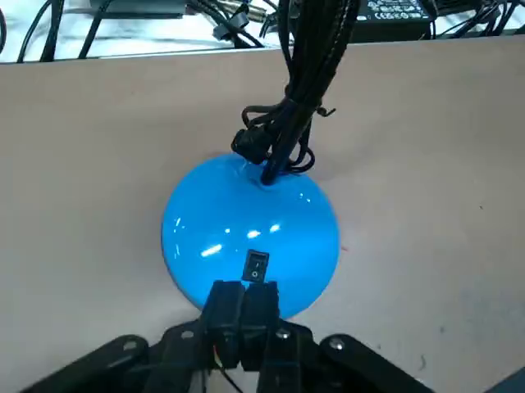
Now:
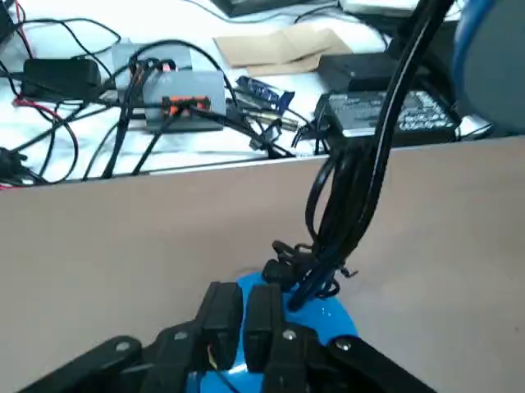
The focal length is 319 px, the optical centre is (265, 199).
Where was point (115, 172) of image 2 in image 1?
[57, 56]
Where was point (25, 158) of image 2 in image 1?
out of view
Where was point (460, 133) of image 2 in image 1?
[434, 31]
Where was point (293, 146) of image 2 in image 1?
[261, 36]
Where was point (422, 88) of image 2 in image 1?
out of view
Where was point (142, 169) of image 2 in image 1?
[90, 55]
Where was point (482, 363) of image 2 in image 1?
[448, 236]
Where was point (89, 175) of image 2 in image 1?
[25, 59]
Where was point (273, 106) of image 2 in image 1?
out of view
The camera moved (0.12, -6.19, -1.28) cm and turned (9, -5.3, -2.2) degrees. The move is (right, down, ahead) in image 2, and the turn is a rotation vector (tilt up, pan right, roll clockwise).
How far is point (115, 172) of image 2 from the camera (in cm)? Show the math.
Match in image 1: (57, 56)
Lens distortion: small
With the camera's turn undone = (57, 56) rotated by (-9, 5.3, 2.2) degrees = (111, 112)
Disparity in y = 112 - 172 = -60 px
Pixels from centre = 112 - 199 = -87 px
Depth = (focal length * move down - pixels from centre * move ahead) / disparity = (319 * (-6.19) - (-87) * (-1.28)) / (-60) = (-1974.61 - 111.36) / (-60) = -2085.97 / (-60) = 34.8 cm
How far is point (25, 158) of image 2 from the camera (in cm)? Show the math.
Match in image 1: out of view, so can't triangulate
Depth by eye: about 30.9 cm
